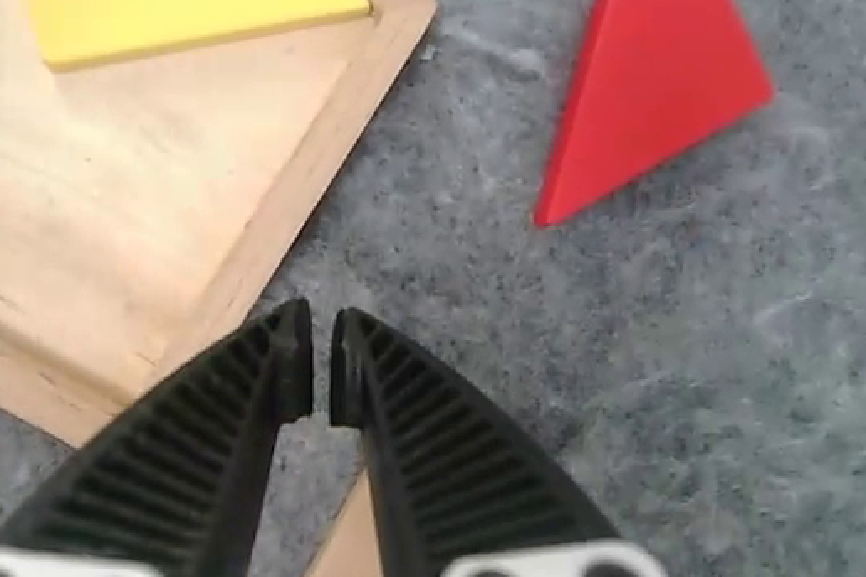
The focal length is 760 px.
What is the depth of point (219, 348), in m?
0.113
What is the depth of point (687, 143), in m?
0.184
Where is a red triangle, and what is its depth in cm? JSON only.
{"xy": [653, 56], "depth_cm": 18.2}
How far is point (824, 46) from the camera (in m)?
0.201
